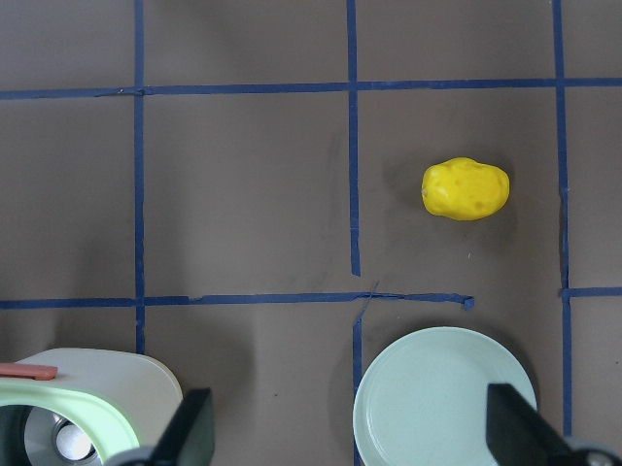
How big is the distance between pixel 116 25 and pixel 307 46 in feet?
0.719

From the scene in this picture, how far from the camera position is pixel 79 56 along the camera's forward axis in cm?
50.9

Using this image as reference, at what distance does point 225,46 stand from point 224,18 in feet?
0.102

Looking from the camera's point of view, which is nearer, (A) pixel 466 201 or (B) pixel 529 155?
(A) pixel 466 201

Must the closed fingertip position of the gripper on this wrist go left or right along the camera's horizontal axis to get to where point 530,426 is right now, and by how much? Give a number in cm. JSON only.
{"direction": "right", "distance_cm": 4.5}

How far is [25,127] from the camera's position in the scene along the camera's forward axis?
1.667 feet

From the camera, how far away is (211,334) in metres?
0.509

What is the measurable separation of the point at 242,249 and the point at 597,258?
40.4cm

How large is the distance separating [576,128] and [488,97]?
10.7cm

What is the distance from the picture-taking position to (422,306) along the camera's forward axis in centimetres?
50.9

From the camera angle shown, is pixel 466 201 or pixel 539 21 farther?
pixel 539 21

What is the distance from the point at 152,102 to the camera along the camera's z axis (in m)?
0.509

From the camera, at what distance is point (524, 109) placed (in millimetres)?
510

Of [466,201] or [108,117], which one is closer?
[466,201]

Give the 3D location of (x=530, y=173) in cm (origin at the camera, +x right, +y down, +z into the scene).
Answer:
(24.2, -6.5, 51.0)

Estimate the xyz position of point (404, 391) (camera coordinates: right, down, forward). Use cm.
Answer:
(9.8, 18.0, 50.0)

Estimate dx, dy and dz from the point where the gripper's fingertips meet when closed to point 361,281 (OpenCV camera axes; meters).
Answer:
(0.039, -0.002, 0.350)

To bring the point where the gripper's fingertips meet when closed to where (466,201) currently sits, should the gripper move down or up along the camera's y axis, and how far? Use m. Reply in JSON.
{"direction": "up", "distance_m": 0.089}

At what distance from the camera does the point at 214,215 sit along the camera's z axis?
509 millimetres

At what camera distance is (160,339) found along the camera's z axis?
50.8 centimetres

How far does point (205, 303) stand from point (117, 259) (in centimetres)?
11.2

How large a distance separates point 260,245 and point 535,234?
0.312 metres

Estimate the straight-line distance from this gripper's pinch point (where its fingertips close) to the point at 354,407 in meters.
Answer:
0.355

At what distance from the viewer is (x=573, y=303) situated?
509 millimetres

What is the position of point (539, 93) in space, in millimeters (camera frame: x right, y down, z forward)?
(254, -155, 510)
